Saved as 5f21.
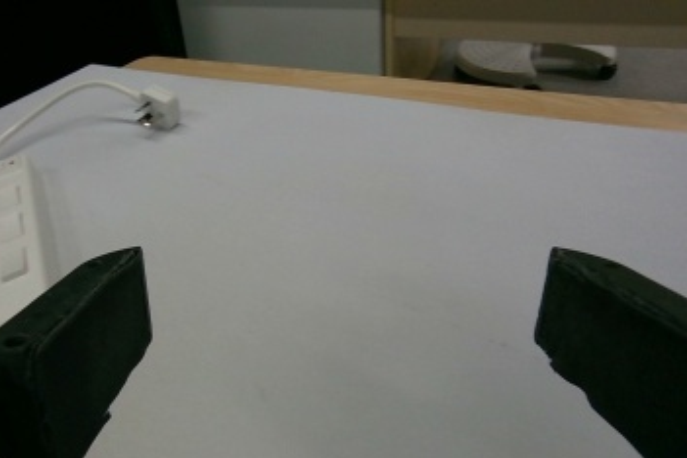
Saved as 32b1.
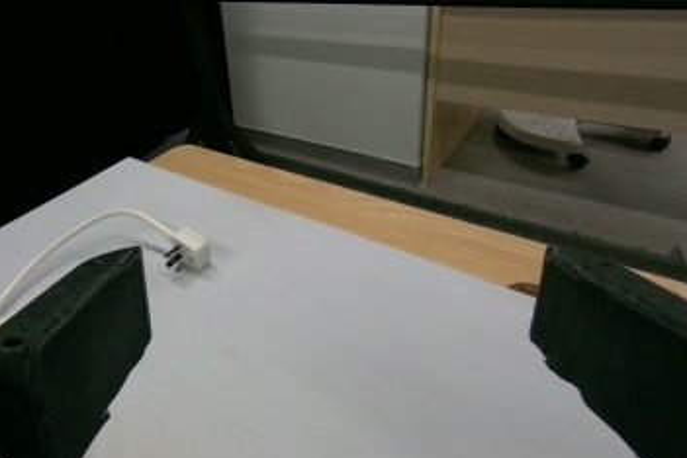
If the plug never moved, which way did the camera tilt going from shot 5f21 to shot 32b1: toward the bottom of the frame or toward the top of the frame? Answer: toward the top of the frame
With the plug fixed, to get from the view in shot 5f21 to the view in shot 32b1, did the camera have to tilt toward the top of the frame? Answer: yes
